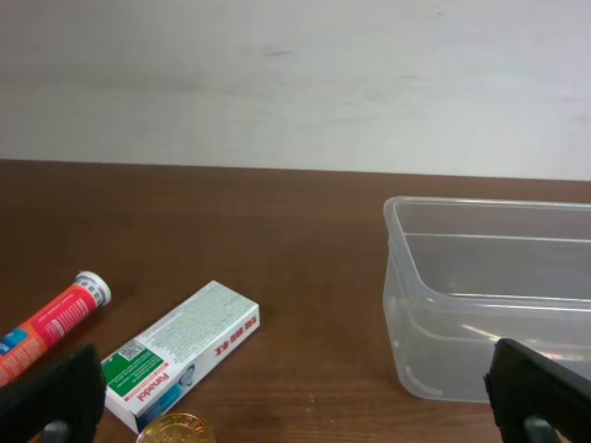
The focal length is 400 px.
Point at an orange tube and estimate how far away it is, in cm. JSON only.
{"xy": [5, 361], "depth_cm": 27.1}
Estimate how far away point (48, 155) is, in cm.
63.6
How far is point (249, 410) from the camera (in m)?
0.272
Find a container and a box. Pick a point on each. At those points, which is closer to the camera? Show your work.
Container: at (558, 276), depth: about 36.5 cm
Box: at (155, 368), depth: about 26.6 cm
Compare the depths: 26.6 < 36.5
Answer: box
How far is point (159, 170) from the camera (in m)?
0.618
